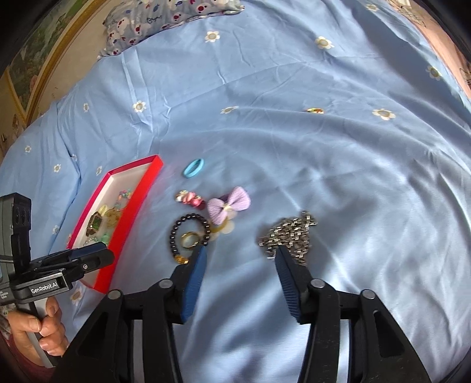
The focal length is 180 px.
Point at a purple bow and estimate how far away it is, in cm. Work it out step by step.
Pixel: (238, 200)
Endpoints: (209, 214), (248, 195)
Apparent size = √((248 − 209)² + (214 − 195)²) = 43 px
Physical size ≈ 4.8 cm
Distance from the camera = focal length × physical size / apparent size = 180 × 4.8 / 43 = 20.1 cm
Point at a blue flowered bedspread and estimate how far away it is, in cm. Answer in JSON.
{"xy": [224, 91], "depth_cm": 42.2}
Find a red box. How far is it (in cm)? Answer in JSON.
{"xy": [136, 176], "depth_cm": 36.7}
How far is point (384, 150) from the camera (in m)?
0.16
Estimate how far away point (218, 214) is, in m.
0.20
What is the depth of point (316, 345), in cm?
4.0
